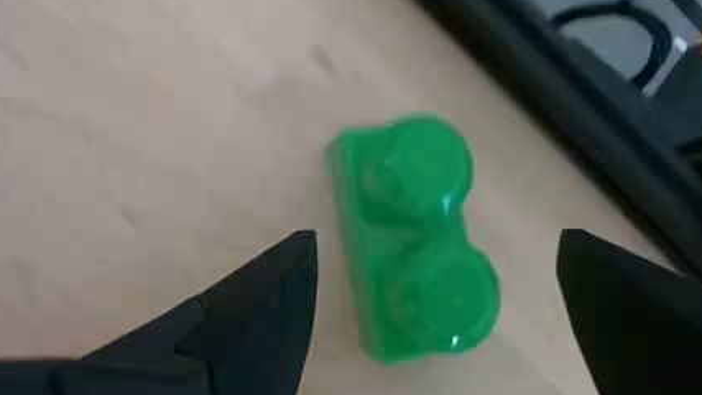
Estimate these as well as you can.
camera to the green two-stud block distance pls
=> 12.3 centimeters
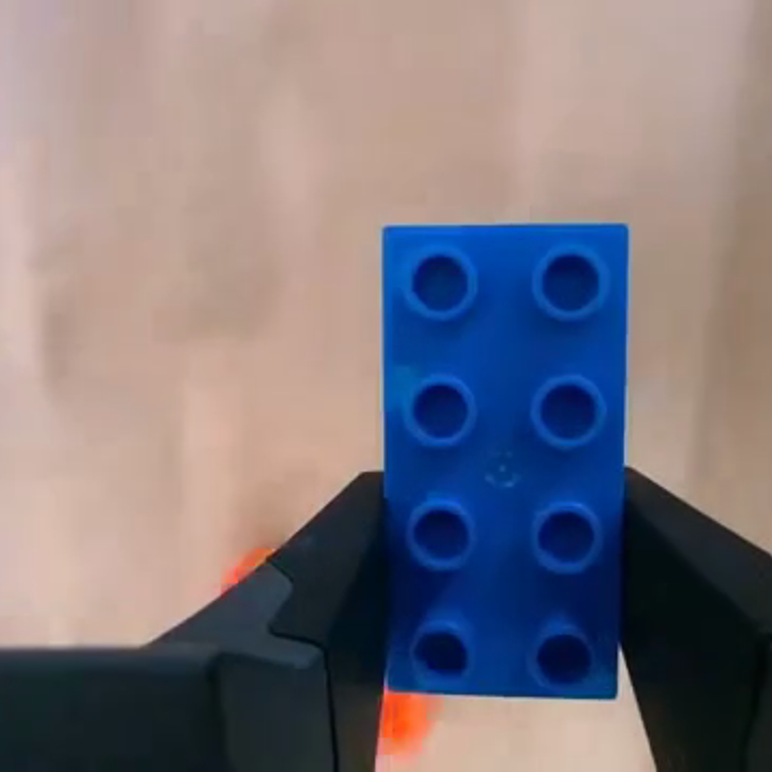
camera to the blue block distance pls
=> 9.1 centimeters
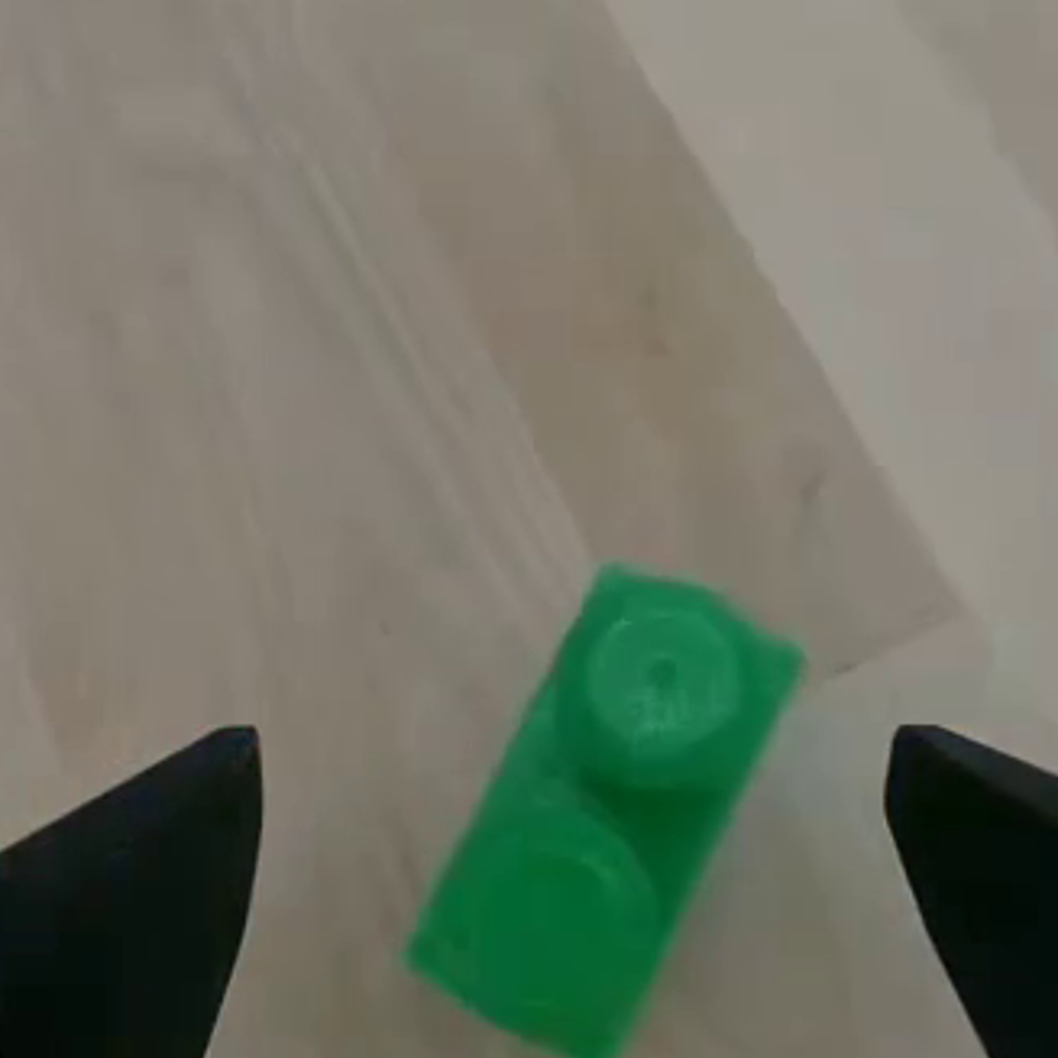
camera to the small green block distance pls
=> 12.7 centimeters
